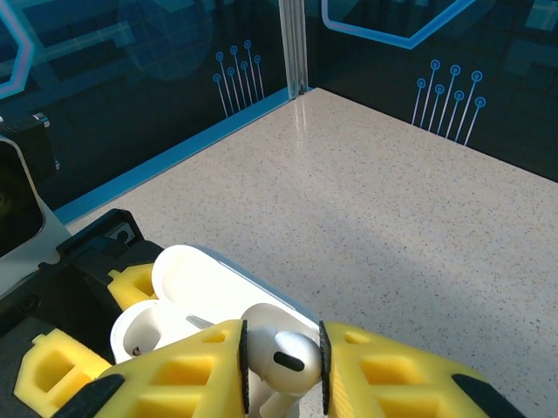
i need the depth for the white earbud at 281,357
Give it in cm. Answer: Depth: 8.4 centimeters.
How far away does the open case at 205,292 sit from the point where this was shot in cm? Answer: About 10.2 centimeters.
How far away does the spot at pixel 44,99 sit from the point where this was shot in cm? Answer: 54.2 centimeters from the camera.
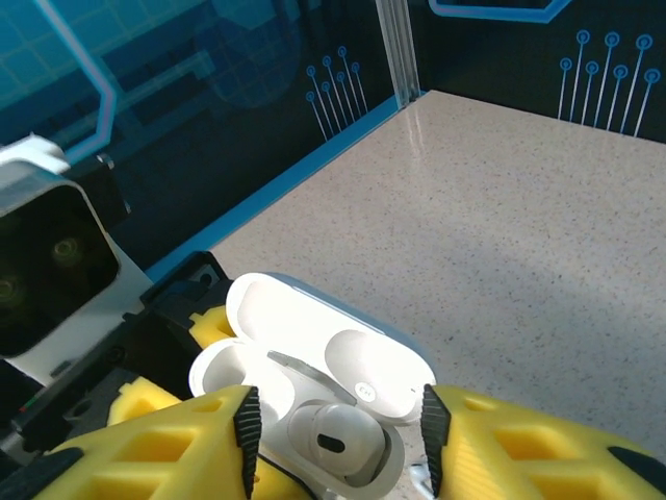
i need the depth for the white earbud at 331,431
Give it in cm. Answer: Depth: 9.4 centimeters.
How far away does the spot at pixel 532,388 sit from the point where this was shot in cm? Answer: About 38.2 centimeters.
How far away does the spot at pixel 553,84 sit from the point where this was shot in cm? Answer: 61.4 centimeters from the camera.
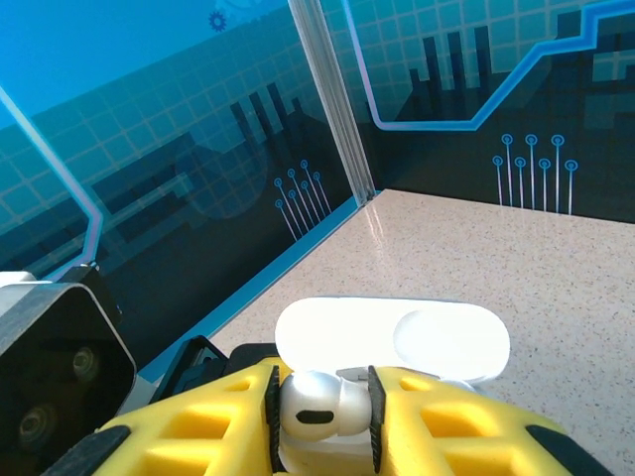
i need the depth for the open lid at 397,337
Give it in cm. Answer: Depth: 10.0 centimeters.
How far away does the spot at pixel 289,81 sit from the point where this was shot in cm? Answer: About 74.8 centimeters.
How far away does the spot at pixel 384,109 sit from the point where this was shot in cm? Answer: 75.9 centimeters from the camera.
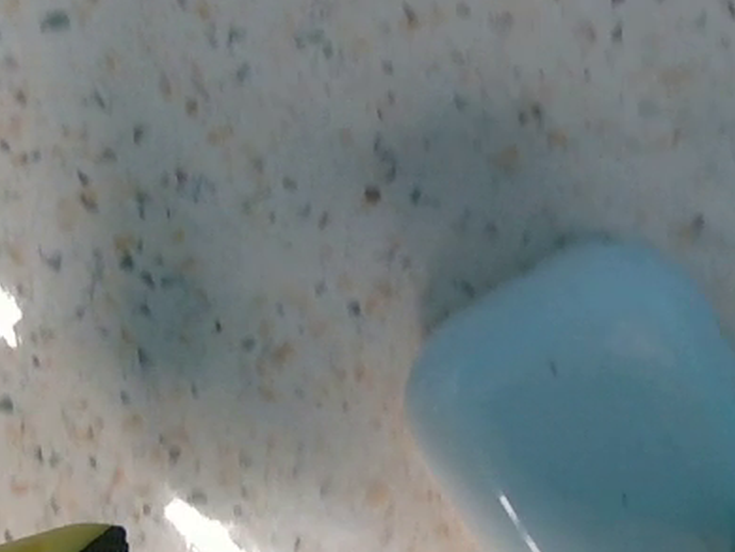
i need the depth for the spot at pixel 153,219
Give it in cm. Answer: Depth: 11.7 centimeters.
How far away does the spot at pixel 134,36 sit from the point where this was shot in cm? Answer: About 11.4 centimeters.
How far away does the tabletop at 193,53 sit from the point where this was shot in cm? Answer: 11.3 centimeters from the camera.
